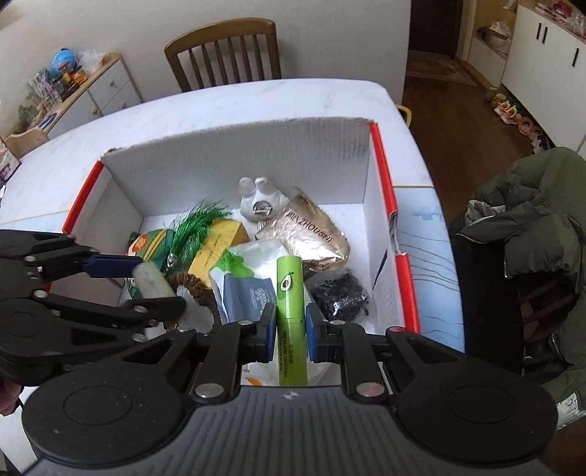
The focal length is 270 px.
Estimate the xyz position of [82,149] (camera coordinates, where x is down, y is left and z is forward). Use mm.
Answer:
(-219, 475, 467)

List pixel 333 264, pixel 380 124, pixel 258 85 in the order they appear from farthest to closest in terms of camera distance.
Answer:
pixel 258 85 → pixel 380 124 → pixel 333 264

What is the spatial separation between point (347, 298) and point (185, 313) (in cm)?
12.5

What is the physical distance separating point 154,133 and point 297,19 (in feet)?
2.735

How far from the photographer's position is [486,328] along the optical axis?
18.00 inches

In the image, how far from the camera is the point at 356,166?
9.44 inches

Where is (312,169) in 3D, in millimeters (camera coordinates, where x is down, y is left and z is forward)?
(-70, -21, 249)

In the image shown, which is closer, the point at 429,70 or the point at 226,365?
the point at 226,365

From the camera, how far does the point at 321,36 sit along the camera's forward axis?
872mm

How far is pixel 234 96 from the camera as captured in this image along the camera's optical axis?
44.4cm

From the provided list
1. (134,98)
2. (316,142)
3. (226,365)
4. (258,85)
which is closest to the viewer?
(226,365)

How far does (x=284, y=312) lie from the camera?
140mm

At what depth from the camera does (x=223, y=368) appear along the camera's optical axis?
6.5 cm

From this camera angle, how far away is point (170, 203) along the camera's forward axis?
296mm

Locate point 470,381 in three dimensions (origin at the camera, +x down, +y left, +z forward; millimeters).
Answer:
(34, -45, 52)

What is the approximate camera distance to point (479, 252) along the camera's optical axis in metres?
0.536

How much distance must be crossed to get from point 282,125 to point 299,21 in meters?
0.993

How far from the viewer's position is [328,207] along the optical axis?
0.946 ft

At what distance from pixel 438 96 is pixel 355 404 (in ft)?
7.387

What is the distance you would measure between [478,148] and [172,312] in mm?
1806

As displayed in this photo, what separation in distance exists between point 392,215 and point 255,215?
0.146m

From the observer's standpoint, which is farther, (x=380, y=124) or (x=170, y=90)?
(x=170, y=90)

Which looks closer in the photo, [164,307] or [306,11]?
[164,307]
